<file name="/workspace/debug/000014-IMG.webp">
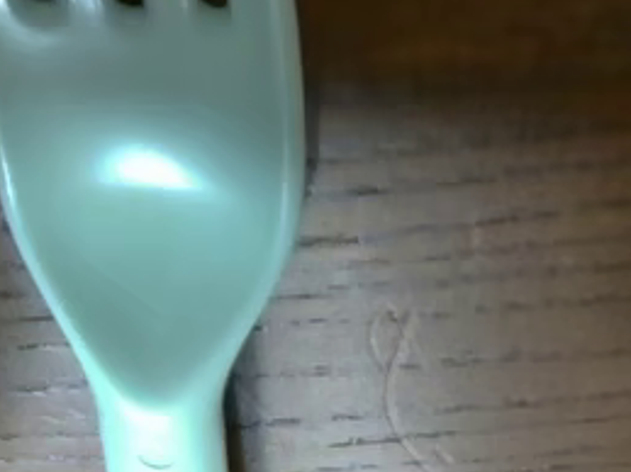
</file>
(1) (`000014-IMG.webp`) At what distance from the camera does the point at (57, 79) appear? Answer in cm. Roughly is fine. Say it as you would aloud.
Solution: Six centimetres.
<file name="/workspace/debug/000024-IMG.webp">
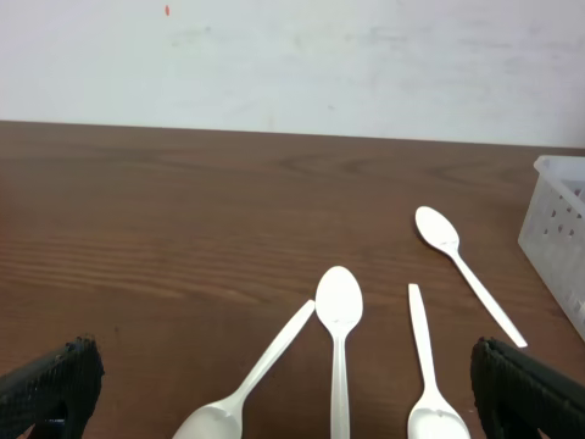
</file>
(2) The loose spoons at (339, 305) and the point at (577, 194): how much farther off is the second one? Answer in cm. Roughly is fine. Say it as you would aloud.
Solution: Six centimetres.
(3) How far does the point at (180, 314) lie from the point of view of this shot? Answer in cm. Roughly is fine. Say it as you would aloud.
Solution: Thirty-one centimetres.
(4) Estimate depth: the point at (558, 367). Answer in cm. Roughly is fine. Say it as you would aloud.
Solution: Twenty-eight centimetres.
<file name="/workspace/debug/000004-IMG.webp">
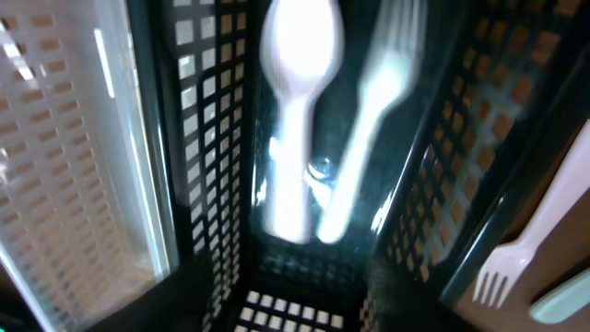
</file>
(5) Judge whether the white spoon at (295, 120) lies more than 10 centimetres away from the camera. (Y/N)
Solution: Y.
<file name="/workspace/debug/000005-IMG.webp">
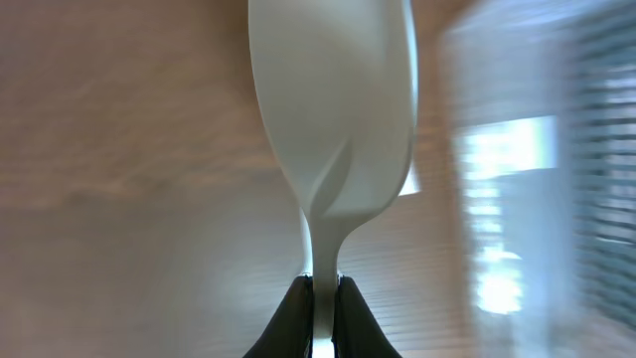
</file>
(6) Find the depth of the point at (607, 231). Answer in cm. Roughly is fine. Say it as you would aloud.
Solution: Twenty-six centimetres.
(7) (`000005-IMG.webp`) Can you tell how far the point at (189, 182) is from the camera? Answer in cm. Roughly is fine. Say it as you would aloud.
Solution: Twenty-six centimetres.
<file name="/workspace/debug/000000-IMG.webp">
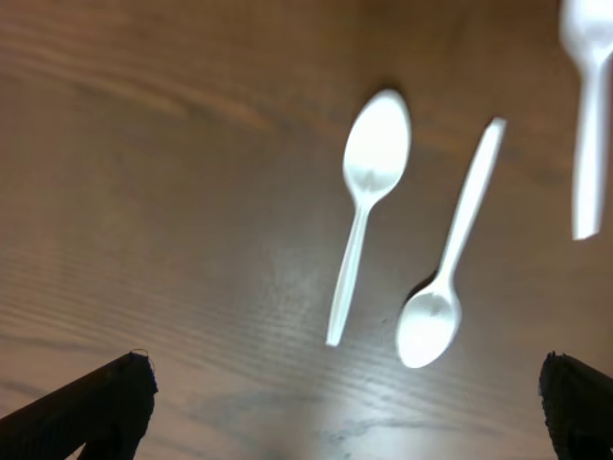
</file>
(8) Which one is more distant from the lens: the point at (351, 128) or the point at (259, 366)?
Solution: The point at (259, 366).
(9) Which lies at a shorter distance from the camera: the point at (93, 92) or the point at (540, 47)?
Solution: The point at (540, 47).
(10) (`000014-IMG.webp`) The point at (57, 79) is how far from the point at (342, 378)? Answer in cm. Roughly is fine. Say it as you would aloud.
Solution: Four centimetres.
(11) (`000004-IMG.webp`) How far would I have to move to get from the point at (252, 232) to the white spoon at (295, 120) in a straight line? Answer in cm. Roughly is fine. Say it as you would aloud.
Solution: Eleven centimetres.
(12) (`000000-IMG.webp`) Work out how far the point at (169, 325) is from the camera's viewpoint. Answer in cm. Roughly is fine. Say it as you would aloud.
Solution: Thirty-one centimetres.
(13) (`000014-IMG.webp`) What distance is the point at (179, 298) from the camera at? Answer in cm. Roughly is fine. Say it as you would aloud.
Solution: Seven centimetres.
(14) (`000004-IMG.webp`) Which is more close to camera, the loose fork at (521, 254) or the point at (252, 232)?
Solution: The loose fork at (521, 254).
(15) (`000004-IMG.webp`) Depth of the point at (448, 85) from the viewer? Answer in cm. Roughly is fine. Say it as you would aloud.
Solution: Fifteen centimetres.
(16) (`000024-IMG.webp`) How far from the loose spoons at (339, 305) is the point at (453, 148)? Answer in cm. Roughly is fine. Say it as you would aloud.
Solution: Thirty-eight centimetres.
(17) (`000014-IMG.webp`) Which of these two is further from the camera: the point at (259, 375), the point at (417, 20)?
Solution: The point at (259, 375).
